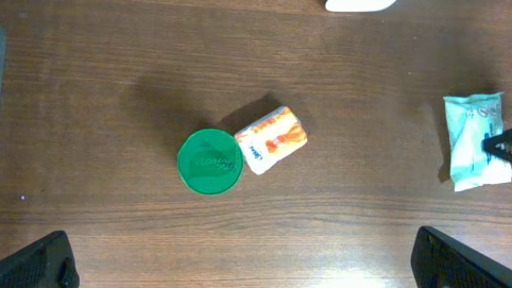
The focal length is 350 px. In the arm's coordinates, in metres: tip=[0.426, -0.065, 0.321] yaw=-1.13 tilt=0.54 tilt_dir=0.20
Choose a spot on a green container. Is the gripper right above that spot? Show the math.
Green container: pixel (209, 153)
Going straight down, the gripper lands at: (209, 176)
Offset right in the image ~ 0.001 m
Offset up in the image ~ 0.023 m
Image right, in the arm's axes = (cos(yaw), sin(yaw)) = (cos(-1.13), sin(-1.13)) = (0.427, -0.904)
Image up, in the arm's axes = (-sin(yaw), cos(yaw)) = (0.904, 0.427)
Move = offset right * image right + offset up * image up = 0.001 * (0.427, -0.904) + 0.023 * (0.904, 0.427) = (0.021, 0.009) m
Goal = tip + move = (0.426, -0.065) + (0.021, 0.009) = (0.447, -0.056) m
Length of the move = sqrt(0.021**2 + 0.009**2) = 0.023 m
Lined up (within 0.02 m)? 0.023 >= 0.02, so no
